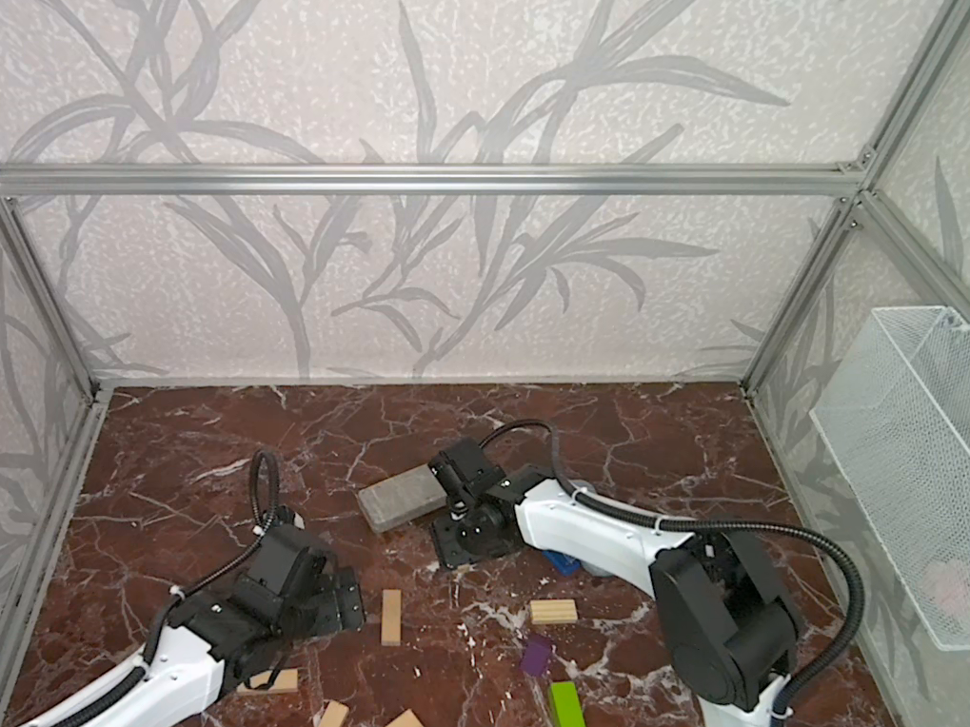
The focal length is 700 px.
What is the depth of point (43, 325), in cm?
113.2
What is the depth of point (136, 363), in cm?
124.5
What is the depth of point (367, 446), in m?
1.157
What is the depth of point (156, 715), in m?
0.524
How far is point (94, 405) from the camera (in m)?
1.241
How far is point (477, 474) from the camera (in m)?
0.794
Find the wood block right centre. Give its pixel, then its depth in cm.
(544, 610), 95.8 cm
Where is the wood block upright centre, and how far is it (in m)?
(393, 628), 0.940 m
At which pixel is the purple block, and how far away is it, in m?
(537, 657), 0.916 m
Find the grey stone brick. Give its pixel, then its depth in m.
(418, 491), 1.054 m
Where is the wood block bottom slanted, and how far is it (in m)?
(336, 713), 0.867 m
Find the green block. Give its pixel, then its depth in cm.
(568, 713), 84.8 cm
